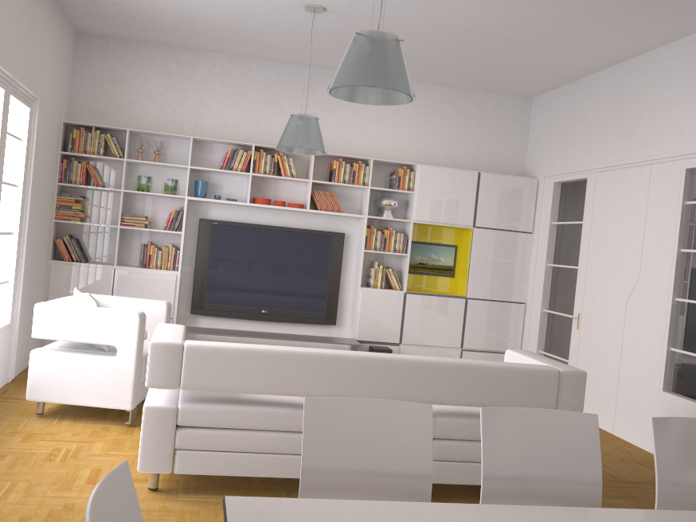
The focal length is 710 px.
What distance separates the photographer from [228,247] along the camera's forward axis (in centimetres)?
786

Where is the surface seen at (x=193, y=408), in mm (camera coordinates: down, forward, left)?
(816, 3887, 852)

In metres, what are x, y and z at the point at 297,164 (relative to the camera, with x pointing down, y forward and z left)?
(-1.11, 8.06, 0.58)

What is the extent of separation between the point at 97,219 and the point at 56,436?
3440 mm

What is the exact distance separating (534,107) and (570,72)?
4.01 feet

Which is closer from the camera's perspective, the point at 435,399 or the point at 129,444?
the point at 435,399

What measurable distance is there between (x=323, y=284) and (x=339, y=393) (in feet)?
13.4

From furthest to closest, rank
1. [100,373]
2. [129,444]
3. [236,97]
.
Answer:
1. [236,97]
2. [100,373]
3. [129,444]

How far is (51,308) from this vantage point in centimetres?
504

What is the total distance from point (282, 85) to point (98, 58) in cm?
204

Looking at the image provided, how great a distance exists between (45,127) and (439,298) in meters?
4.55

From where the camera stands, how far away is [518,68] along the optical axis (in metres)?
7.46

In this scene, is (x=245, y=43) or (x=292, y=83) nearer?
(x=245, y=43)

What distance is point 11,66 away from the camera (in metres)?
5.24

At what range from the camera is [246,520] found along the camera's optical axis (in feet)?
6.12

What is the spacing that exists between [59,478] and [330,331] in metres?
4.52

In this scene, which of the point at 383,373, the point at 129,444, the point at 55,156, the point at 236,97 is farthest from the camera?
the point at 236,97

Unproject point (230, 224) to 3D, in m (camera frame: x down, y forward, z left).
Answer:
(-0.41, 7.85, 1.31)

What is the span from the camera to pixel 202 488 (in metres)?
4.06

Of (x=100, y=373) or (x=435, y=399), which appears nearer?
(x=435, y=399)

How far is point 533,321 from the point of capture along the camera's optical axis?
816cm

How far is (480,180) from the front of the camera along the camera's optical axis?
26.9 feet

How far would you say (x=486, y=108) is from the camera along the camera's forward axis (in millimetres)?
8599
